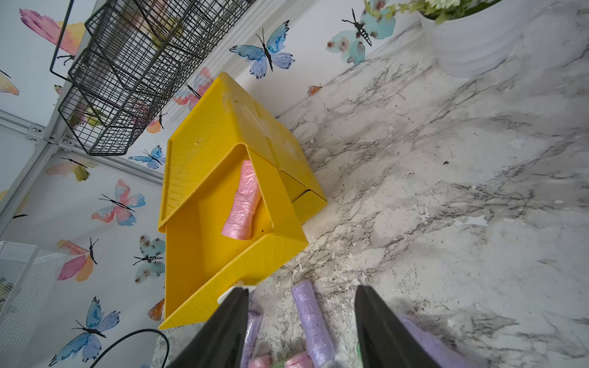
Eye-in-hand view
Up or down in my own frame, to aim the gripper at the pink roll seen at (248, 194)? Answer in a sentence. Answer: It's down.
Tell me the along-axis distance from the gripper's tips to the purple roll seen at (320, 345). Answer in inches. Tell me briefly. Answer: 4.1 inches ahead.
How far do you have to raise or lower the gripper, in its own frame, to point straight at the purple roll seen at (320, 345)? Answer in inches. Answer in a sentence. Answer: Shift 9.4 inches down.
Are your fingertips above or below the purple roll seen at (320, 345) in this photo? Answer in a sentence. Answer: In the photo, the fingertips are above the purple roll seen at (320, 345).
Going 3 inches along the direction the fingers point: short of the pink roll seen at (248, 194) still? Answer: Yes.
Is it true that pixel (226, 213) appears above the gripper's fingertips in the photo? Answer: Yes.
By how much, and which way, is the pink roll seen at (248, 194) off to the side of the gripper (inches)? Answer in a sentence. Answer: It's 2.5 inches to the left.
